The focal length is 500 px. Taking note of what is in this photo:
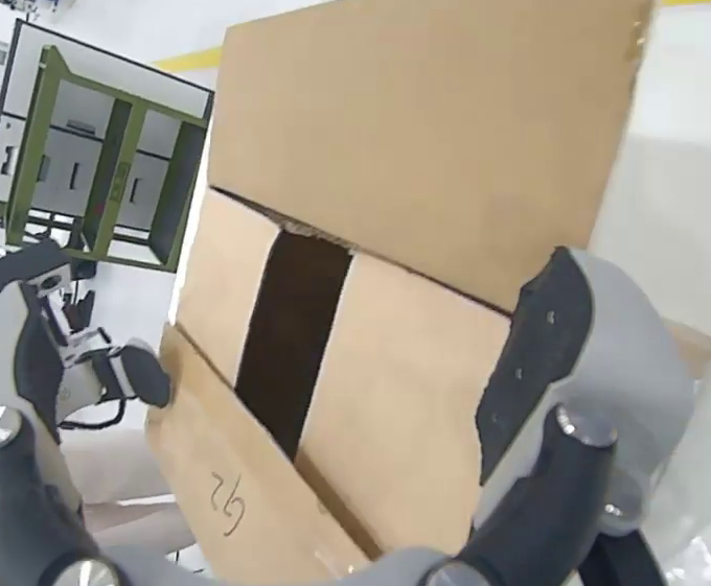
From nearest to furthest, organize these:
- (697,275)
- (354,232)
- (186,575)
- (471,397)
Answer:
(186,575)
(471,397)
(354,232)
(697,275)

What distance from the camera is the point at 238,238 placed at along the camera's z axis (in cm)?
33.2

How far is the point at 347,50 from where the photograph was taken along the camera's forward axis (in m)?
0.239

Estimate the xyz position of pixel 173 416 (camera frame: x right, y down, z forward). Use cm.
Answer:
(-15.1, 10.1, 39.6)

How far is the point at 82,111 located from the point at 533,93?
1.998 metres

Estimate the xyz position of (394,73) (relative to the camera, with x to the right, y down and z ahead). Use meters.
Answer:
(0.016, -0.095, 0.215)

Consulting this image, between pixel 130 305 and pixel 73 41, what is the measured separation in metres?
1.500

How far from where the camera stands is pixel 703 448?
28.0cm

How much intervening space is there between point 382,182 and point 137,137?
5.857ft

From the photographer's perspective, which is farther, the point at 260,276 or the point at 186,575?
the point at 260,276

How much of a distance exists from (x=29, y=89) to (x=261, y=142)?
1.888 m

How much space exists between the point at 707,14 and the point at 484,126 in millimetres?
210

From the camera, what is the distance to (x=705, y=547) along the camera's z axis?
10.83 inches

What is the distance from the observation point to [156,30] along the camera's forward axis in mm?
3185

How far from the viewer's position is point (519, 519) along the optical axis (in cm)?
6.8

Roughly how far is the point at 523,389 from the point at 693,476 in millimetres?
255

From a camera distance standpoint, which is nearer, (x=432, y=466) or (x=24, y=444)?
(x=24, y=444)

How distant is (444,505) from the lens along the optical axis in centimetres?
19.6

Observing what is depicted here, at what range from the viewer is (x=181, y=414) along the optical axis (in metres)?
0.383

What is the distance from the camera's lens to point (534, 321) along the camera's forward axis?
0.100 metres

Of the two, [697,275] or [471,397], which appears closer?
[471,397]

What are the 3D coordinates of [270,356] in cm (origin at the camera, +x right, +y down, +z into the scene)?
(-6.0, 4.3, 33.1)

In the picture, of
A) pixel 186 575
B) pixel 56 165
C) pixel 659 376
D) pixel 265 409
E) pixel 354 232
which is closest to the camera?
pixel 186 575
